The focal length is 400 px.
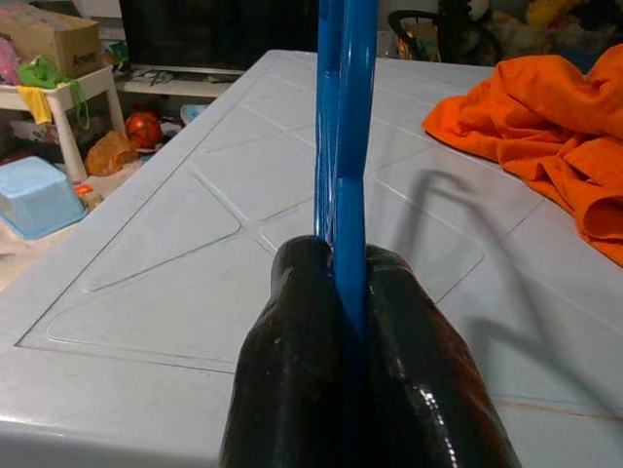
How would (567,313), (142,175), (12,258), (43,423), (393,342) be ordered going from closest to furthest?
(393,342) < (43,423) < (567,313) < (142,175) < (12,258)

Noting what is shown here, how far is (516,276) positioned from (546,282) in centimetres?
1.7

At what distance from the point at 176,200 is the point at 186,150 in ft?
0.290

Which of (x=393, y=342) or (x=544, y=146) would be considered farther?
(x=544, y=146)

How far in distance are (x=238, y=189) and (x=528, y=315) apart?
7.87 inches

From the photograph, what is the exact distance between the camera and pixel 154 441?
0.138m

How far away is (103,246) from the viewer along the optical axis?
8.68 inches

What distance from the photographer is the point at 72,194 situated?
1444 millimetres

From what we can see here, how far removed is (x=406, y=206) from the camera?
11.18 inches

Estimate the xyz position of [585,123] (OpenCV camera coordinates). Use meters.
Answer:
(0.192, -0.076, 0.274)

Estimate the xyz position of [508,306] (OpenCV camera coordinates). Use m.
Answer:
(0.101, 0.039, 0.203)

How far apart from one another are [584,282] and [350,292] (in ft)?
0.707

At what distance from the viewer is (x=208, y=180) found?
0.967 ft

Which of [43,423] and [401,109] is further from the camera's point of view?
[401,109]

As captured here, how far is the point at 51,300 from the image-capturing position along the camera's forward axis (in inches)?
7.22

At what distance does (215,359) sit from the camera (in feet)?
0.534

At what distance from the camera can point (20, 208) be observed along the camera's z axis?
134.1cm

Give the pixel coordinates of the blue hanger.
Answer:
[344, 146]
